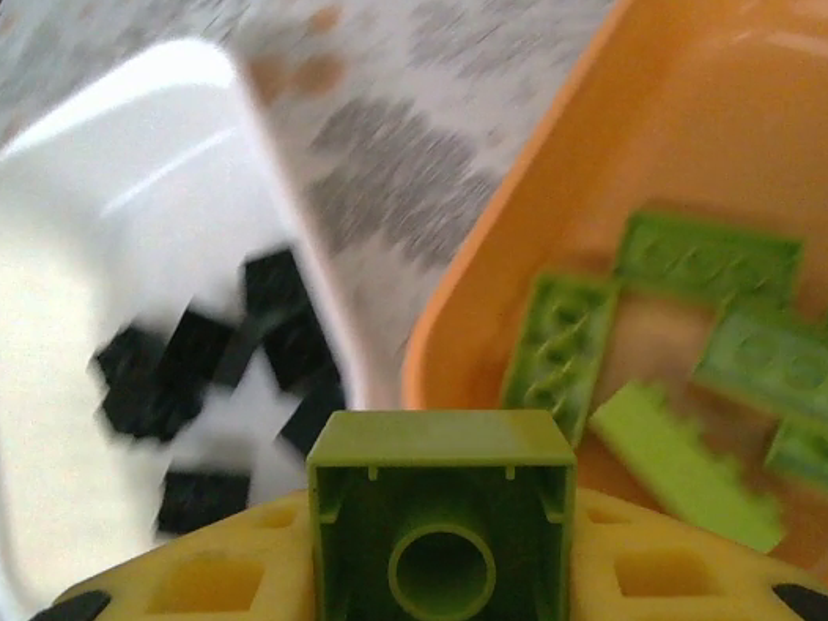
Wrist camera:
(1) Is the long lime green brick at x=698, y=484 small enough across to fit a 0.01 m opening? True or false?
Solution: false
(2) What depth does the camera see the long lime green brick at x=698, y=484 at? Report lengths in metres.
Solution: 0.193
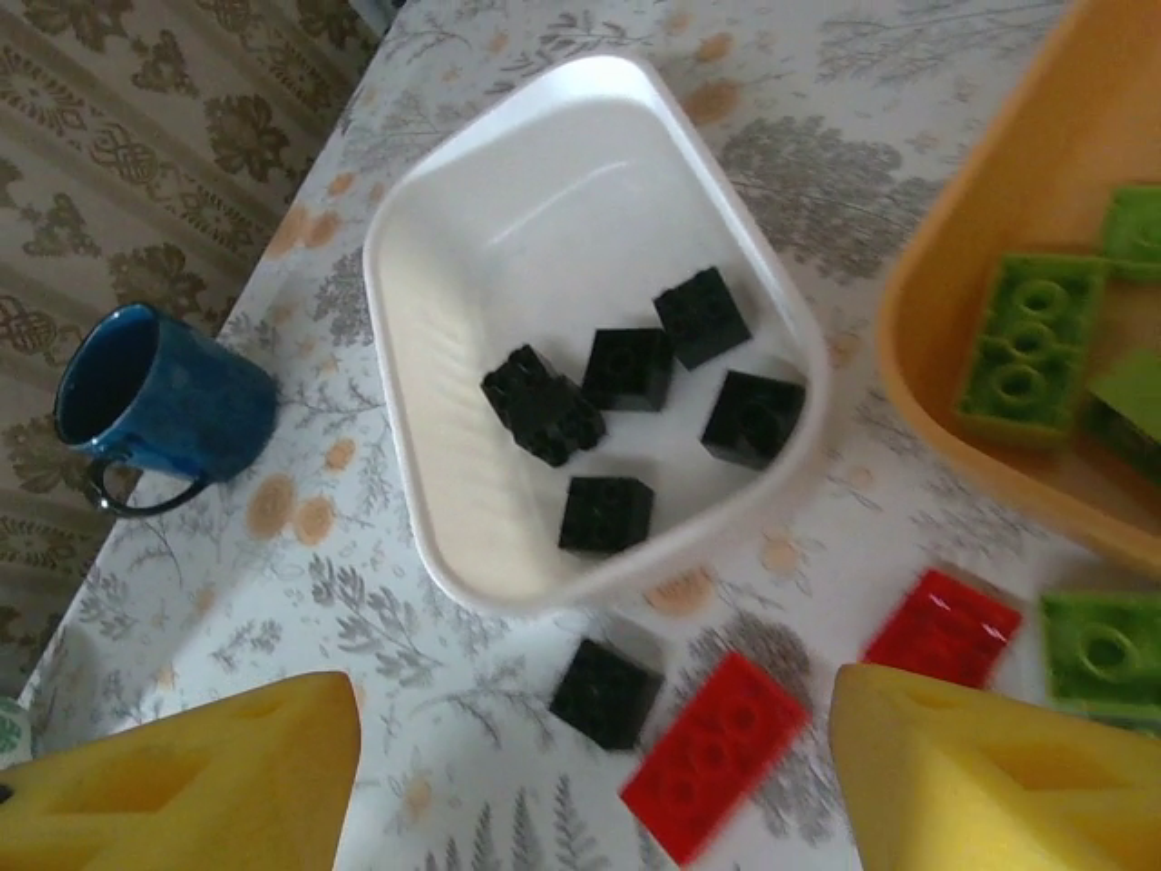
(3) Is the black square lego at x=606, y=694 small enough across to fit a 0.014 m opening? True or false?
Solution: false
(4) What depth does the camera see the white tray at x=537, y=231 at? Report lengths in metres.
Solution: 0.388
